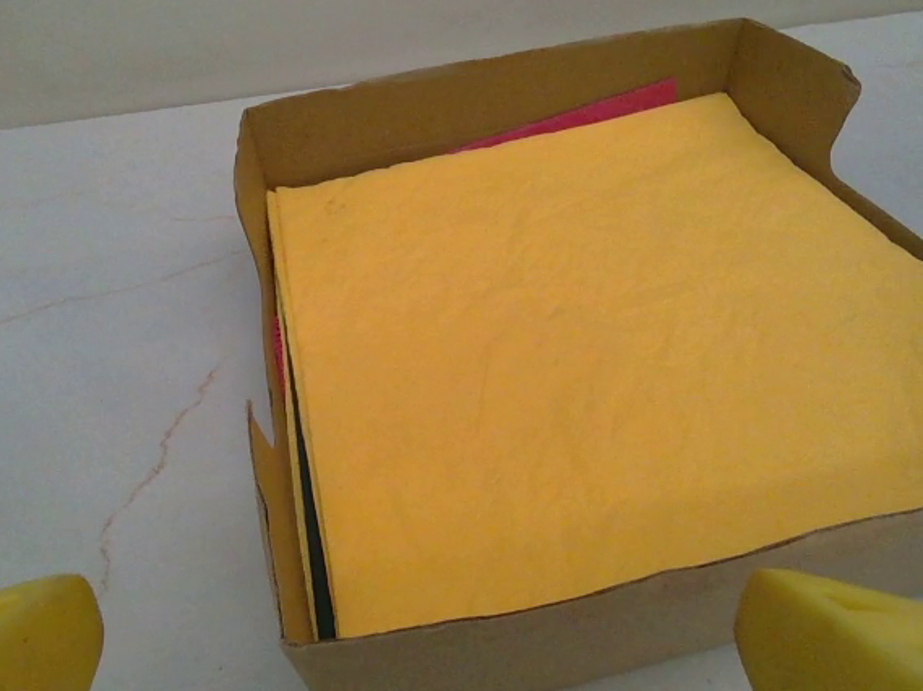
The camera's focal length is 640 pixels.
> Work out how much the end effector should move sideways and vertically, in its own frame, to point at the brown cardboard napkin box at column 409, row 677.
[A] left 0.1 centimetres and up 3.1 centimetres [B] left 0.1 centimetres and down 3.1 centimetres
B
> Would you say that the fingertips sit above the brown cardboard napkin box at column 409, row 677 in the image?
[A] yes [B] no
A
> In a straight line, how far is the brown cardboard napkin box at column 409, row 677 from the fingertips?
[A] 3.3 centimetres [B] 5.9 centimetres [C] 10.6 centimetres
A
